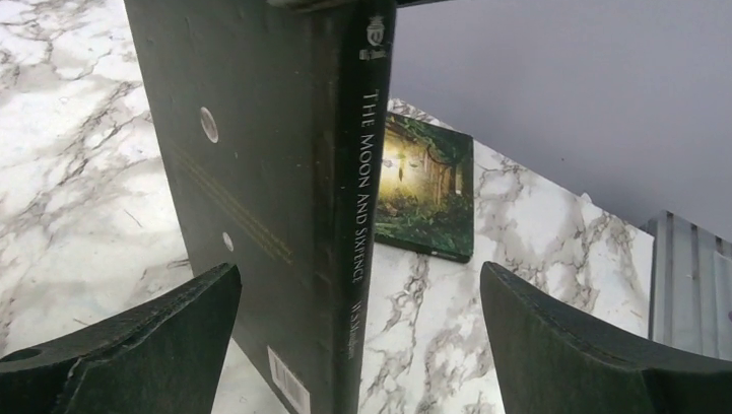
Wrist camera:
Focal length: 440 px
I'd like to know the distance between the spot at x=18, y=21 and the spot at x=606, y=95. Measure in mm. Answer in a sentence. The segment joining the spot at x=18, y=21 and the spot at x=606, y=95 has a length of 565 millimetres.
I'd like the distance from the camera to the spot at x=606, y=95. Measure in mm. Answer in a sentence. Along the camera's viewing axis, the spot at x=606, y=95 is 421 millimetres out.
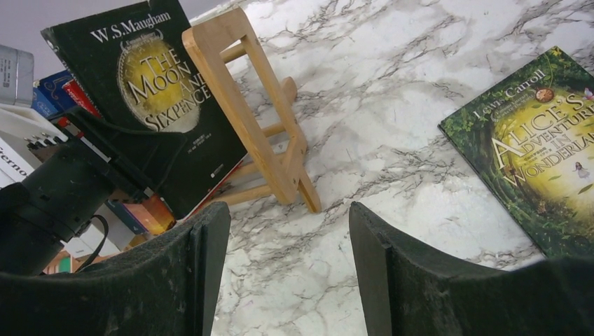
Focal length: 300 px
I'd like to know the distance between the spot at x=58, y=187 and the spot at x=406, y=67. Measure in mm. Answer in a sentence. The segment joining the spot at x=58, y=187 and the spot at x=406, y=67 has a length of 418 millimetres.
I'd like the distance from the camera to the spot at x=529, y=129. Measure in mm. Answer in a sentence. Along the camera's viewing axis, the spot at x=529, y=129 is 343 millimetres out.
